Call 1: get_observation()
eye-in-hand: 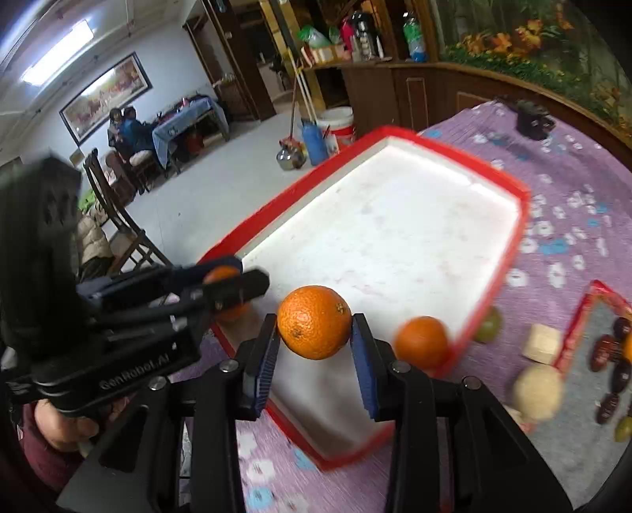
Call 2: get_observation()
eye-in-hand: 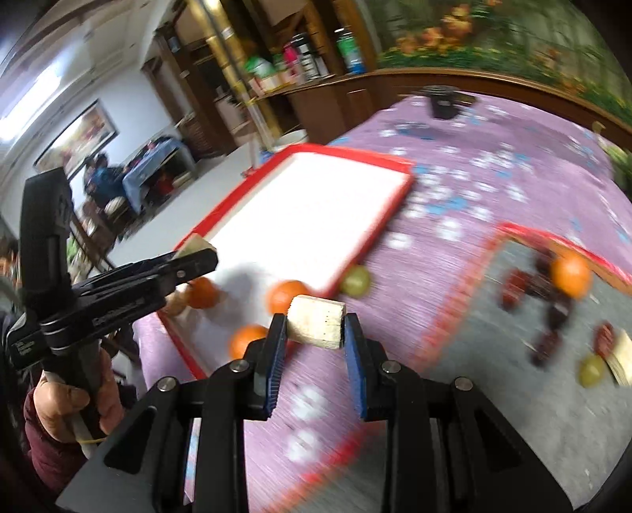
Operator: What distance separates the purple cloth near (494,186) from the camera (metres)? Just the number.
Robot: 0.21
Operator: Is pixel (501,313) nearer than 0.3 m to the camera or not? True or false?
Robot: True
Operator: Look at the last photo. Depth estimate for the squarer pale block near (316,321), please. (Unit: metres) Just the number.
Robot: 0.12
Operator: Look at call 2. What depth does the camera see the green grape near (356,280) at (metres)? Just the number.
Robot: 0.18
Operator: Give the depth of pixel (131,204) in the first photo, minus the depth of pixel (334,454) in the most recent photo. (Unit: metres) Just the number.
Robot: 2.76
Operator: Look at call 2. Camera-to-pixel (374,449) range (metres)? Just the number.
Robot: 0.11
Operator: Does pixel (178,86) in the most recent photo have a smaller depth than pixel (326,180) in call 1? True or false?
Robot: False
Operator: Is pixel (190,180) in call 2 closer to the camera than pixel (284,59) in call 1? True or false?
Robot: False
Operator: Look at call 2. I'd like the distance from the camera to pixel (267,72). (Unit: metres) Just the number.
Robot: 1.43
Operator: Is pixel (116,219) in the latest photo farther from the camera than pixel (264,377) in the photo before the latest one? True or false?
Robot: True
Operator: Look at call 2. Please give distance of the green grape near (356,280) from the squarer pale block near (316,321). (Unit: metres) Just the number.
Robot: 0.07
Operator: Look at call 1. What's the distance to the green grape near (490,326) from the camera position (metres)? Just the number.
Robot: 0.12
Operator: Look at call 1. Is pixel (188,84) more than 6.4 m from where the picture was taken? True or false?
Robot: False
